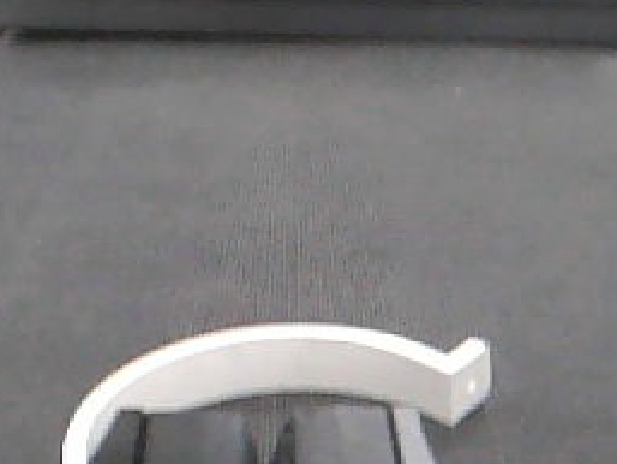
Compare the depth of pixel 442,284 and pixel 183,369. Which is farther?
Pixel 442,284.
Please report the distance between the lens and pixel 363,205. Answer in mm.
Roughly 686 mm.
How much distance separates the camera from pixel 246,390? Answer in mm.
Roughly 480 mm.
